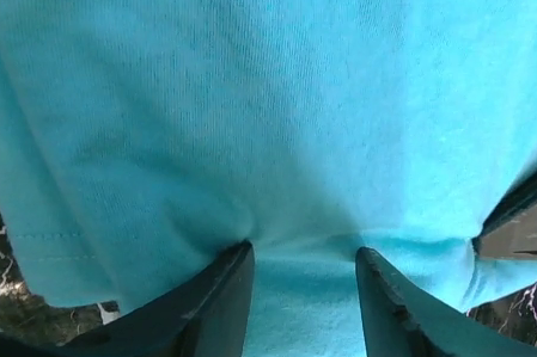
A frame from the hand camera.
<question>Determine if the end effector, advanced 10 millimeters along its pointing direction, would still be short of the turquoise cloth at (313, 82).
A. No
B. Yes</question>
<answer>B</answer>
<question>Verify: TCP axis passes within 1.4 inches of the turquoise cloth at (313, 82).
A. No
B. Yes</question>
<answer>A</answer>
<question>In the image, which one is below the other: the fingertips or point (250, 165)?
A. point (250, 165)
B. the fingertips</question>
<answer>B</answer>
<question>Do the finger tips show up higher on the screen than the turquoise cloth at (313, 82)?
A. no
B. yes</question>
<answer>A</answer>
